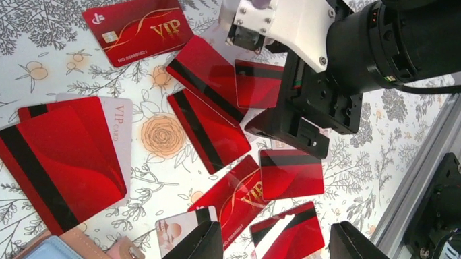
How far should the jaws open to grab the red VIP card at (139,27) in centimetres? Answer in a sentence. I'd put it at 5.5 centimetres.
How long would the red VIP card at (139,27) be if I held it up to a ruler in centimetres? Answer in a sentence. My estimate is 8.5 centimetres.
